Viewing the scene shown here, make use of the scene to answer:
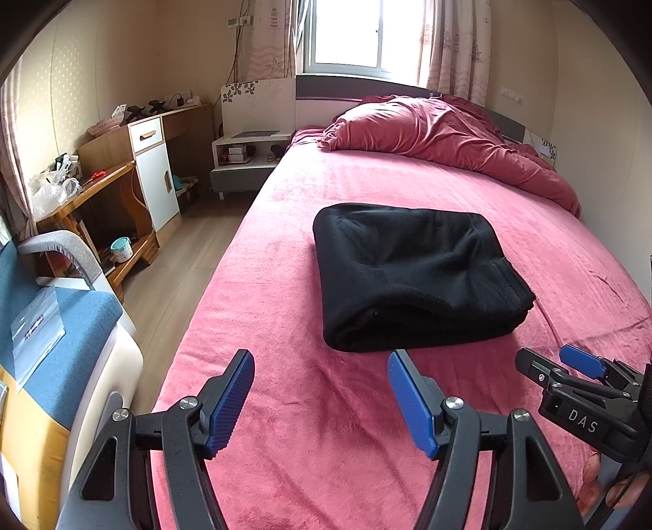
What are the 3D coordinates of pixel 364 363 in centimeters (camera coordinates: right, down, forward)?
(4.7, 8.6, 25.8)

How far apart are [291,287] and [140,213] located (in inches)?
43.09

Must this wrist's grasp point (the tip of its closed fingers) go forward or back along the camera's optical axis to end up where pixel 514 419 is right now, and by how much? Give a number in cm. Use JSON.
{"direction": "back", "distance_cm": 7.2}

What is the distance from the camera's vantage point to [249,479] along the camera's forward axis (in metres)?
0.168

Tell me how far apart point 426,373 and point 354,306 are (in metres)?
0.116

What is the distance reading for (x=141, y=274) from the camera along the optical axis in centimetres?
101.0

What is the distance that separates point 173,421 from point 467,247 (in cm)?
36.8

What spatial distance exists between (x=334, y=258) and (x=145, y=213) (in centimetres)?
116.2

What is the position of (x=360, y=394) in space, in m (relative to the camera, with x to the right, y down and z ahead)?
(0.039, 0.112, 0.234)

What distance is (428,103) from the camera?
97.7 centimetres

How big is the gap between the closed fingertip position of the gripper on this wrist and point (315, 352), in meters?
0.146

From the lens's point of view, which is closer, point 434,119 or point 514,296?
point 514,296

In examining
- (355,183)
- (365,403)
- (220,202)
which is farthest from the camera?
(220,202)

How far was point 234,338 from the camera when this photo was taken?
0.283m

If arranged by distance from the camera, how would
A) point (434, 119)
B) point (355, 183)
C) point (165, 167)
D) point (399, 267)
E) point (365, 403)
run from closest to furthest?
point (365, 403)
point (399, 267)
point (355, 183)
point (434, 119)
point (165, 167)

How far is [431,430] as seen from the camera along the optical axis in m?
0.066

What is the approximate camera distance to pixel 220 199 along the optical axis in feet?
5.320

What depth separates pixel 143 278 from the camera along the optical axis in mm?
993

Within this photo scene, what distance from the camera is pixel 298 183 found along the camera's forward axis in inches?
24.95

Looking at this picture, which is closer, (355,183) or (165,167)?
(355,183)

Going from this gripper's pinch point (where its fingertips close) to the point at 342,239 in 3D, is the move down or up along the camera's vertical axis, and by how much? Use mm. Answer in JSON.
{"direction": "up", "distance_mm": 92}

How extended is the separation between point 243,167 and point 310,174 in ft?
3.122

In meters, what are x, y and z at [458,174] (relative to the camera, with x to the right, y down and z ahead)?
(0.558, -0.445, 0.838)

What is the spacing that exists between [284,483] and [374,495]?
0.082 m

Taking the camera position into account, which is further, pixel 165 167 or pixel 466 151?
pixel 165 167

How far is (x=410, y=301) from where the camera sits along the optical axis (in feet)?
0.738

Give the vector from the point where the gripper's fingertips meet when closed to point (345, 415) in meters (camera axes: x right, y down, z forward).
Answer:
(0.025, 0.095, 0.092)
